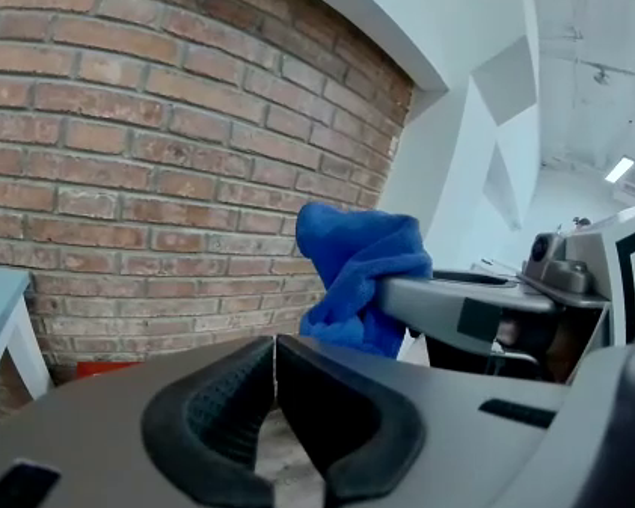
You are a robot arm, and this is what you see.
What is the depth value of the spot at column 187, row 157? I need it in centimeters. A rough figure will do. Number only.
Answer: 36
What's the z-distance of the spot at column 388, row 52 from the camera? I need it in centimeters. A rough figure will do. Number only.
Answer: 47
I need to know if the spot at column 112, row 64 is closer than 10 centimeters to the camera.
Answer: No
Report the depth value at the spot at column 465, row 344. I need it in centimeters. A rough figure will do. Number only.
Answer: 11
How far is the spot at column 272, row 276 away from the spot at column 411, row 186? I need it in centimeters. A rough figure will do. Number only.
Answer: 52
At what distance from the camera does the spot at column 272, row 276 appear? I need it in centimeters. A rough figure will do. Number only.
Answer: 63
